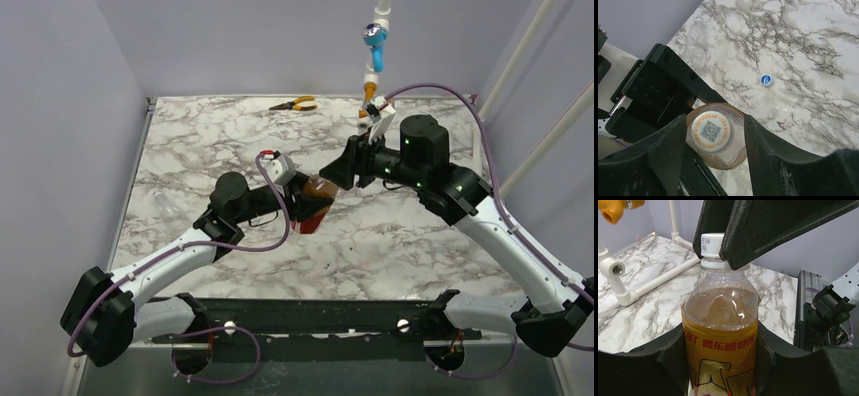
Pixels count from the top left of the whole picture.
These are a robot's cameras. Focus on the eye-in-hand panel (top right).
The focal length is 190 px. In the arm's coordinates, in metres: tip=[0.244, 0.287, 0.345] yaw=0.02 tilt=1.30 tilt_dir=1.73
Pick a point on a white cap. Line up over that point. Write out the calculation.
White cap: at (711, 130)
Going straight down, the gripper lands at: (714, 118)
Offset right in the picture ~ 0.003 m
Offset up in the picture ~ -0.011 m
Picture right, in the arm's axes = (cos(yaw), sin(yaw)) = (cos(0.02), sin(0.02)) = (1.000, 0.020)
Picture up, in the arm's axes = (-sin(yaw), cos(yaw)) = (-0.020, 1.000)
Move = offset right * picture right + offset up * picture up = 0.003 * (1.000, 0.020) + (-0.011) * (-0.020, 1.000) = (0.003, -0.011) m
Goal = tip + move = (0.244, 0.287) + (0.003, -0.011) = (0.247, 0.276) m
Length of the move = sqrt(0.003**2 + (-0.011)**2) = 0.011 m
Lined up to begin with (within 0.02 m)? 0.011 < 0.02, so yes
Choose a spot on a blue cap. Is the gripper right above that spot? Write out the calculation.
Blue cap: at (766, 79)
Going straight down, the gripper lands at: (714, 118)
Offset right in the picture ~ -0.019 m (measured parallel to the ground, though from here the point appears right of the landing spot)
Offset up in the picture ~ 0.181 m
Picture right, in the arm's axes = (cos(yaw), sin(yaw)) = (cos(0.02), sin(0.02)) = (1.000, 0.020)
Picture up, in the arm's axes = (-sin(yaw), cos(yaw)) = (-0.020, 1.000)
Move = offset right * picture right + offset up * picture up = -0.019 * (1.000, 0.020) + 0.181 * (-0.020, 1.000) = (-0.023, 0.181) m
Goal = tip + move = (0.244, 0.287) + (-0.023, 0.181) = (0.221, 0.468) m
Length of the move = sqrt((-0.023)**2 + 0.181**2) = 0.182 m
Lined up (within 0.02 m)? 0.182 >= 0.02, so no
